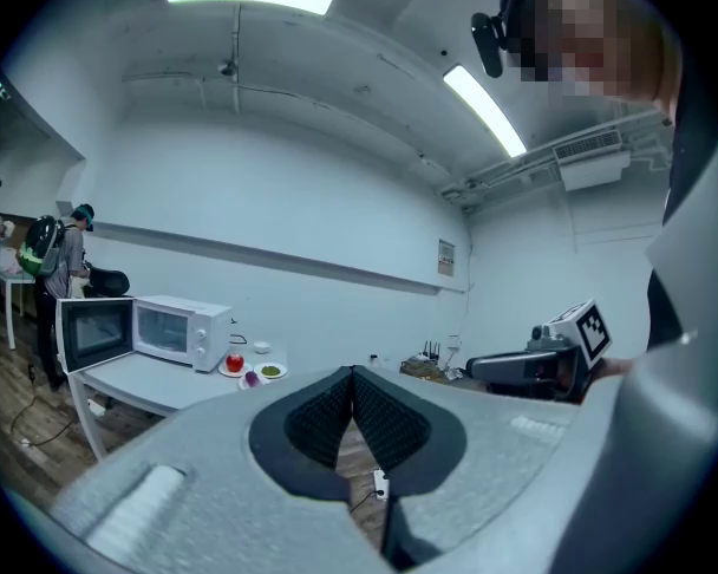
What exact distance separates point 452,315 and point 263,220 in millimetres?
3054

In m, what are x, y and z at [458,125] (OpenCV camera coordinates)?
(1.225, -1.932, 1.525)

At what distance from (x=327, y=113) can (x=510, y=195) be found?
3027mm

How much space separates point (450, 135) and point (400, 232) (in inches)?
57.54

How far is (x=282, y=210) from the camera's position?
1.617m

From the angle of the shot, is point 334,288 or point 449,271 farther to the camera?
point 449,271

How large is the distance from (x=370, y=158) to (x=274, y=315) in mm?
2274

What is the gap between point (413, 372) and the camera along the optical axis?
2.286 metres

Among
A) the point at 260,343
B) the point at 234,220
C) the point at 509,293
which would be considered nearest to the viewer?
the point at 260,343

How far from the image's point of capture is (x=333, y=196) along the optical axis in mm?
1841

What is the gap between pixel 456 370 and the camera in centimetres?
268.4

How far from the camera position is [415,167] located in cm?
213.4

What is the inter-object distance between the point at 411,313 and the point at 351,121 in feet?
8.588

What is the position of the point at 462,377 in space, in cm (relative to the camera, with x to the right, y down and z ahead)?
(167.0, 147.4, 251.2)

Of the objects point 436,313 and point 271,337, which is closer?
point 271,337

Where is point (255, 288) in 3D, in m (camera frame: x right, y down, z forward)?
(-1.044, 0.025, 1.651)

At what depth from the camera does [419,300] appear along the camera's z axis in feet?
8.436

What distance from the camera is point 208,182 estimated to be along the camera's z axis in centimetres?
126.5

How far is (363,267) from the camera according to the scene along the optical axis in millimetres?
2017

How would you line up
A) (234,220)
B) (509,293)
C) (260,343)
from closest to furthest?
(260,343), (234,220), (509,293)

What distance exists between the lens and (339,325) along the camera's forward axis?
205.0cm

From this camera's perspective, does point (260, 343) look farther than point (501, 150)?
No
